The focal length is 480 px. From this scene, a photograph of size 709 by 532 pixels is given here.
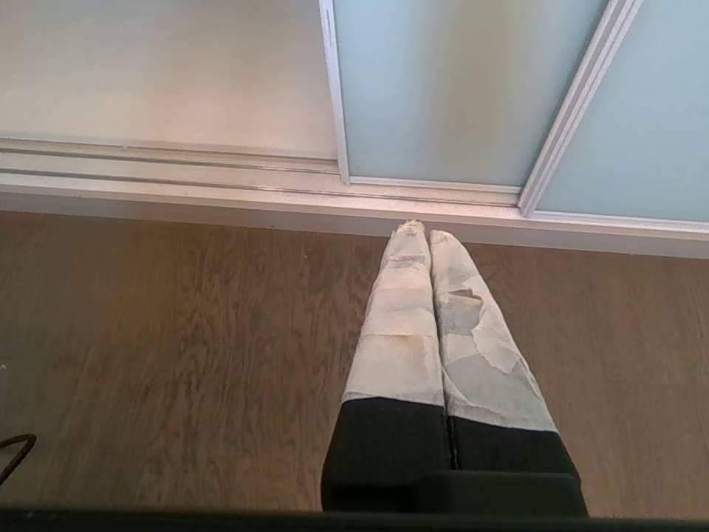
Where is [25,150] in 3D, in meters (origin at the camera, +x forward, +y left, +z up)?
(0.828, 0.553, 0.195)

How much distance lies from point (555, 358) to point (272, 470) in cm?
44.6

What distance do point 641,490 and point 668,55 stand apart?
561 millimetres

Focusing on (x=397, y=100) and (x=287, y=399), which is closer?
(x=397, y=100)

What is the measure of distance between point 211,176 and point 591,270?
647 millimetres

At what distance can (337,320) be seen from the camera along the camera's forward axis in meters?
0.750

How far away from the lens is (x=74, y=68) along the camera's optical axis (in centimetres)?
89.7

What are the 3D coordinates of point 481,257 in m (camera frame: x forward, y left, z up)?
(0.774, -0.213, 0.015)

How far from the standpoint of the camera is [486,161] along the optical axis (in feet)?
2.225

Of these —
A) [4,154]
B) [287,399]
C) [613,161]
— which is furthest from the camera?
[4,154]

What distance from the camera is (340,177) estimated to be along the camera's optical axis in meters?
0.777

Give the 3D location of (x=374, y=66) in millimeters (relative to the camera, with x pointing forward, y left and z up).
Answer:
(552, -25, 234)

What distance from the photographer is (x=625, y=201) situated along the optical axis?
2.193 ft

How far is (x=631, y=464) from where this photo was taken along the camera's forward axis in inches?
25.47

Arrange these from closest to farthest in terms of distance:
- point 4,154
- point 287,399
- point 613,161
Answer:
point 613,161
point 287,399
point 4,154

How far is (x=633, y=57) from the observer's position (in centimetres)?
45.6

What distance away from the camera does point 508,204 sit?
2.401 ft

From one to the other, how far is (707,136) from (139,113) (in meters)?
0.860

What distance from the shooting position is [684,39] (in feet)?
1.414

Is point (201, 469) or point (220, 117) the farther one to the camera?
point (220, 117)

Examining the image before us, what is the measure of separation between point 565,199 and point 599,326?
0.216 metres

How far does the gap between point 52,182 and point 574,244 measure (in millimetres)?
866

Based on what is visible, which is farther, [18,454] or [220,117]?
[220,117]
